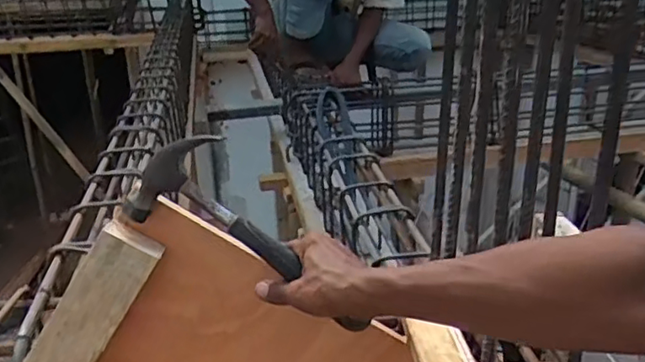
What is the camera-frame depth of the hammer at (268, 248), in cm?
56.3
